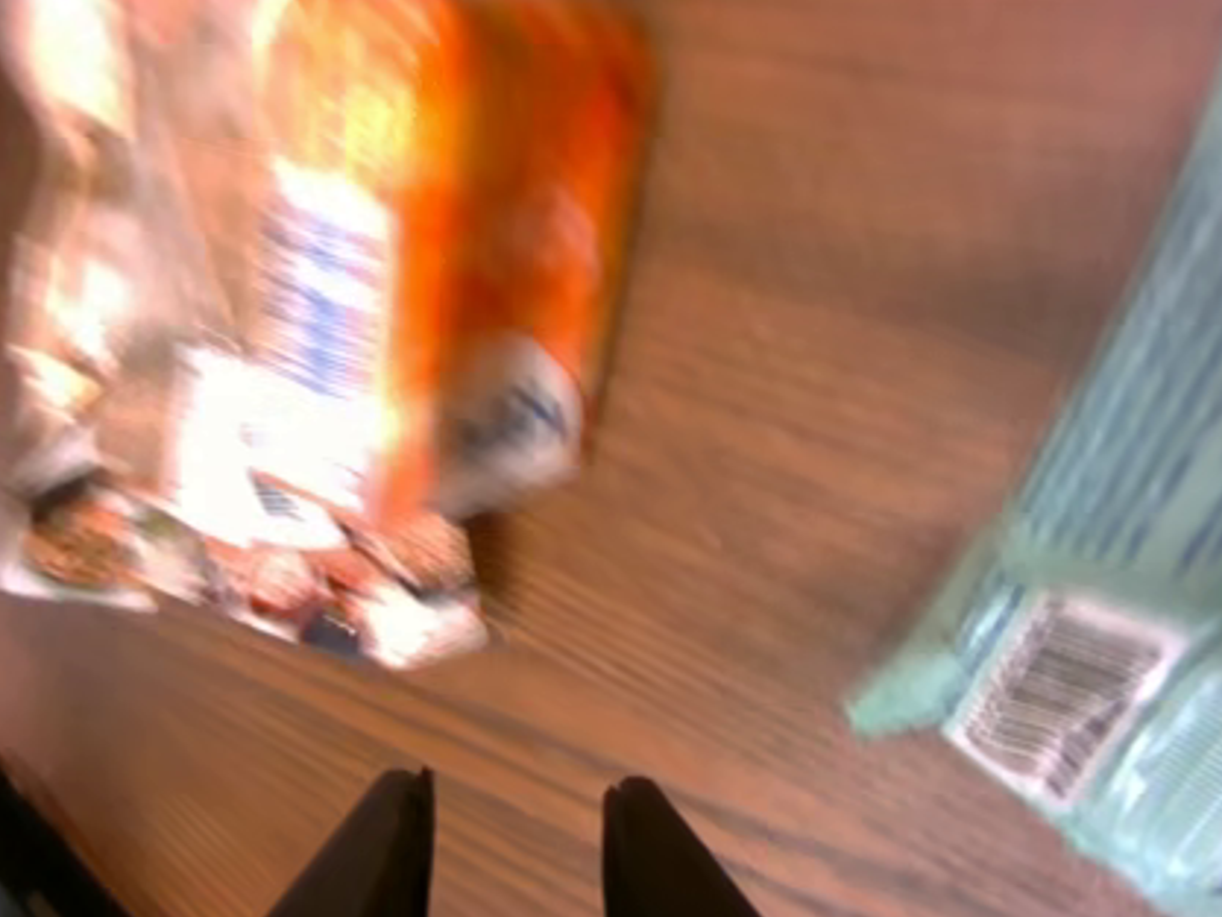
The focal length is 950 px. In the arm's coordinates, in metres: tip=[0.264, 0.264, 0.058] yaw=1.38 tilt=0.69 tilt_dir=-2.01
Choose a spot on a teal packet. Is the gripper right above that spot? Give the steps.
Teal packet: at (1182, 657)
Going straight down, the gripper lands at: (816, 598)
Error right in the picture ≈ 0.049 m
Error up in the picture ≈ 0.012 m, ignoring height (the point only appears below the landing spot because of the viewpoint)
Picture right, in the arm's axes = (cos(yaw), sin(yaw)) = (cos(1.38), sin(1.38)) = (0.190, 0.982)
Picture up, in the arm's axes = (-sin(yaw), cos(yaw)) = (-0.982, 0.190)
Move = error right * picture right + error up * picture up = 0.049 * (0.190, 0.982) + 0.012 * (-0.982, 0.190) = (-0.002, 0.050) m
Goal = tip + move = (0.264, 0.264) + (-0.002, 0.050) = (0.262, 0.314) m
Distance to move = sqrt((-0.002)^2 + 0.050^2) = 0.050 m
Lined up (within 0.02 m)? 0.050 >= 0.02, so no
